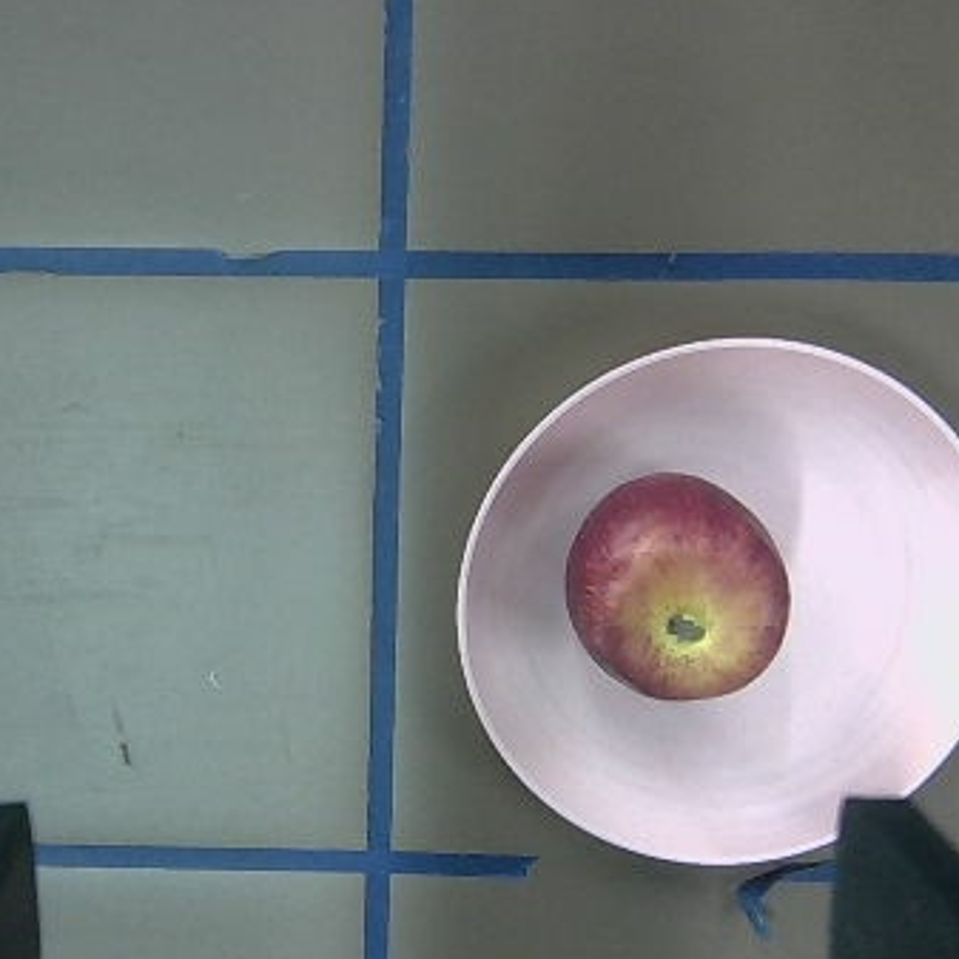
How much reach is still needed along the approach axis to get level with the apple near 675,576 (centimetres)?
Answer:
27.2 cm.
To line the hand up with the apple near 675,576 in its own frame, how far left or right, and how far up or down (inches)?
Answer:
3.6 in to the right / 1.6 in down.
